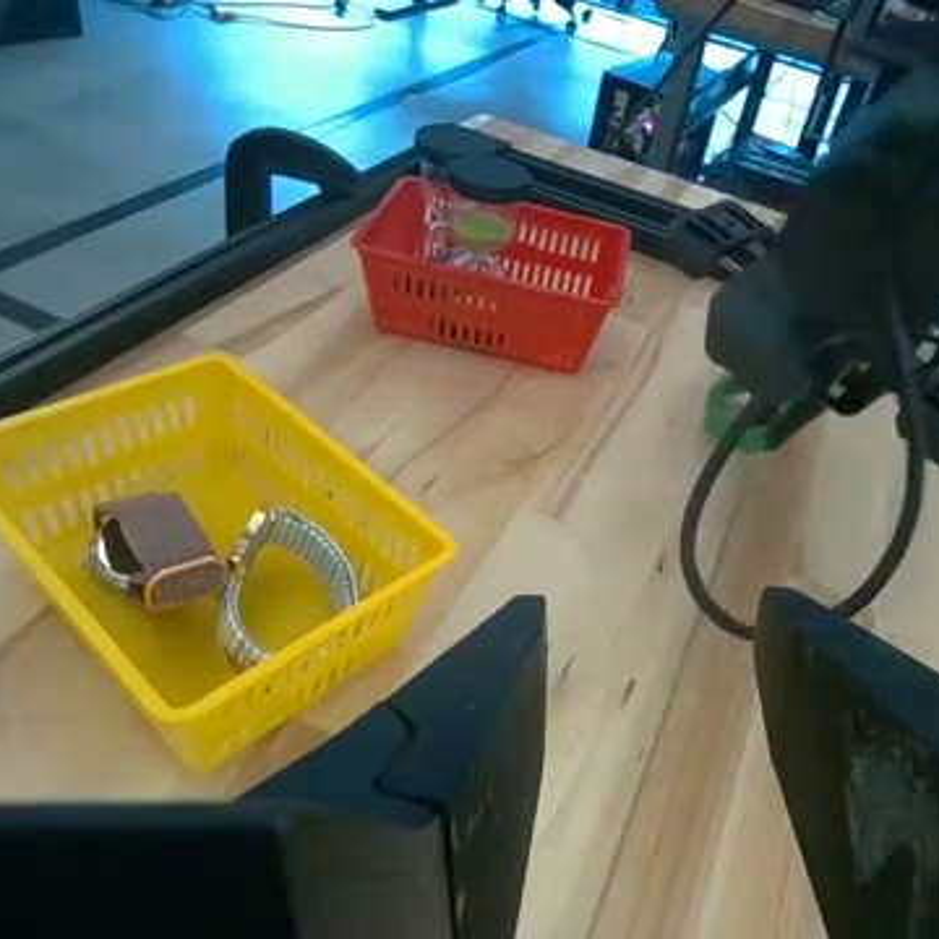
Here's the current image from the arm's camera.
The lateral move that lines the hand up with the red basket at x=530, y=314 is 4 cm left.
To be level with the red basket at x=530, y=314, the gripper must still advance 39 cm.
